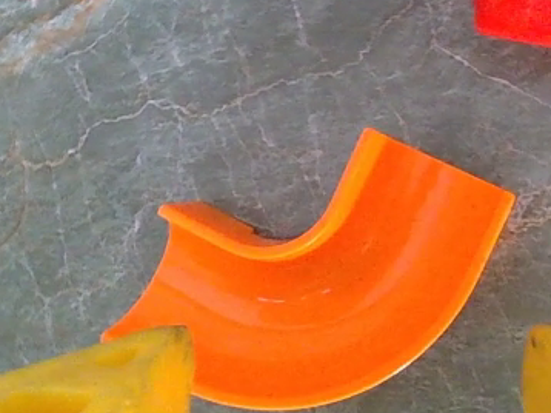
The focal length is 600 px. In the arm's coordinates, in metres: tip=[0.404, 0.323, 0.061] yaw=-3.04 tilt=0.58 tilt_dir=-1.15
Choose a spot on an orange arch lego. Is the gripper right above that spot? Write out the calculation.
Orange arch lego: pixel (322, 296)
Spot straight below the gripper: (385, 320)
Offset right in the picture ≈ -0.013 m
Offset up in the picture ≈ 0.003 m
Picture right, in the arm's axes = (cos(yaw), sin(yaw)) = (cos(-3.04), sin(-3.04)) = (-0.995, -0.101)
Picture up, in the arm's axes = (-sin(yaw), cos(yaw)) = (0.101, -0.995)
Move = offset right * picture right + offset up * picture up = -0.013 * (-0.995, -0.101) + 0.003 * (0.101, -0.995) = (0.013, -0.002) m
New position = tip + move = (0.404, 0.323) + (0.013, -0.002) = (0.417, 0.321) m
Length of the move = sqrt(0.013^2 + (-0.002)^2) = 0.013 m
Lined up (within 0.02 m)? 0.013 < 0.02, so yes
